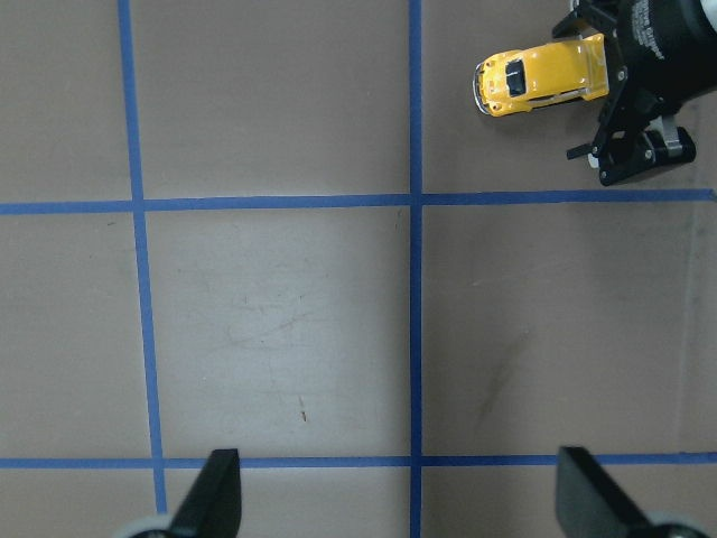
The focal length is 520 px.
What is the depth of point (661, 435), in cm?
47.4
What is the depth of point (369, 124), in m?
0.439
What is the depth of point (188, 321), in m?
0.468
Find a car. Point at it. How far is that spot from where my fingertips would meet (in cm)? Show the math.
Where the fingertips would meet: at (401, 457), depth ≈ 16.0 cm
Car: at (553, 73), depth ≈ 39.2 cm
Ahead = object depth − fingertip depth = 39.2 − 16.0 = 23.2 cm
Right of the fingertips ≈ 13.3 cm
Down from the fingertips ≈ -20.6 cm
Total distance = √(ahead² + right² + down²) = √(23.2² + 13.3² + (-20.6)²) = 33.8 cm
